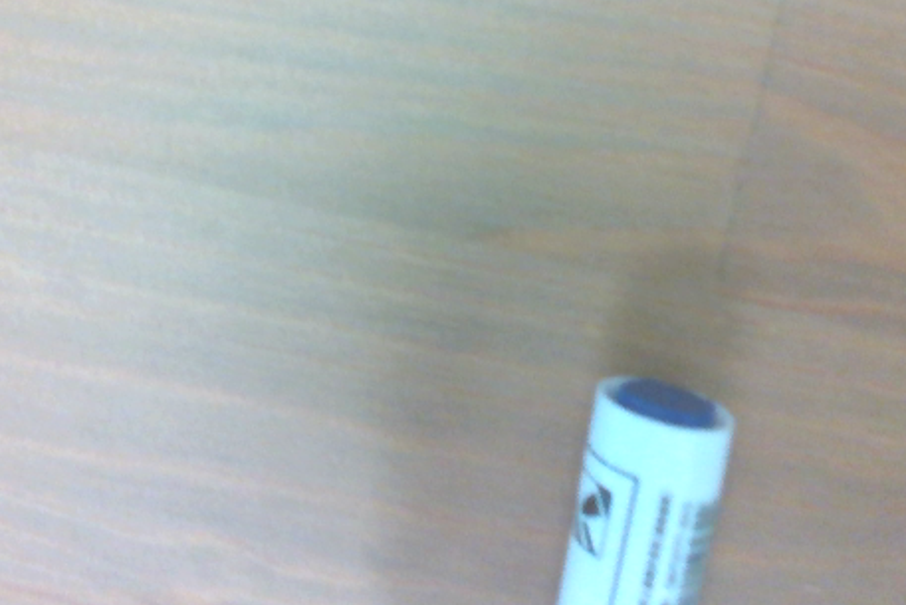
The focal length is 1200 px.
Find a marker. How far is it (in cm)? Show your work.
Pixel: (659, 441)
Edges: (578, 507), (710, 532)
Span in the image = √((710 - 578)² + (532 - 507)²) = 134 px
Real span ≈ 1.6 cm
Depth = focal length · real span / span in the image = 1200 · 1.6 / 134 = 14.3 cm
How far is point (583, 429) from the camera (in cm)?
15.8
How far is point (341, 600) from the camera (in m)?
0.163
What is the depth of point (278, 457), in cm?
16.0
